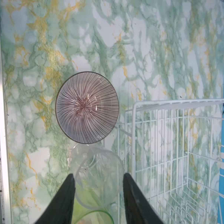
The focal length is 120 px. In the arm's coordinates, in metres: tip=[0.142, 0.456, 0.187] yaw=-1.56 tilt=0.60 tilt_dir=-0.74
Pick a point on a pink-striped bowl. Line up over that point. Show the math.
Pink-striped bowl: at (87, 108)
Going straight down, the gripper lands at: (60, 132)
Gap right in the image ≈ 0.051 m
Gap up in the image ≈ 0.043 m
Image right, in the arm's axes = (cos(yaw), sin(yaw)) = (cos(-1.56), sin(-1.56)) = (0.011, -1.000)
Image up, in the arm's axes = (-sin(yaw), cos(yaw)) = (1.000, 0.011)
Move = gap right × image right + gap up × image up = 0.051 × (0.011, -1.000) + 0.043 × (1.000, 0.011) = (0.044, -0.051) m
Target = tip + move = (0.142, 0.456) + (0.044, -0.051) = (0.186, 0.405) m
Length of the move = √(0.044² + (-0.051)²) = 0.067 m
Already lined up (within 0.02 m)? 0.067 ≥ 0.02, so no
